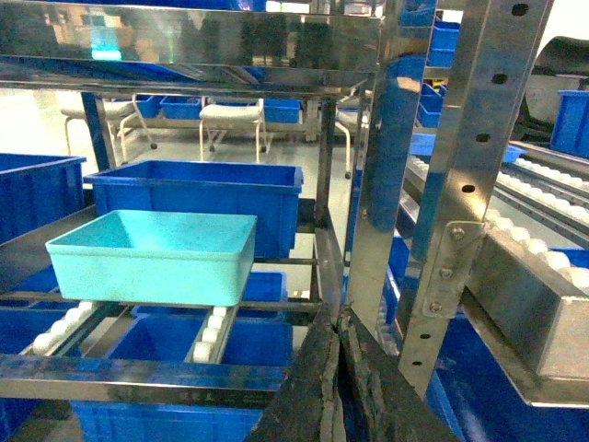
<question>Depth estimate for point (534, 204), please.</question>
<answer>about 0.699 metres</answer>
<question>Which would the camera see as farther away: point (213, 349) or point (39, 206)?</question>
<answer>point (39, 206)</answer>
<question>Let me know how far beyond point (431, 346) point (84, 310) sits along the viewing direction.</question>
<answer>about 0.165 metres</answer>
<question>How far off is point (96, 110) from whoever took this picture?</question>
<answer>about 1.036 metres</answer>
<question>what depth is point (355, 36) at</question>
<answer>about 0.276 metres</answer>
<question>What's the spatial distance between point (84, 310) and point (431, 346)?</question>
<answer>about 0.553 metres</answer>
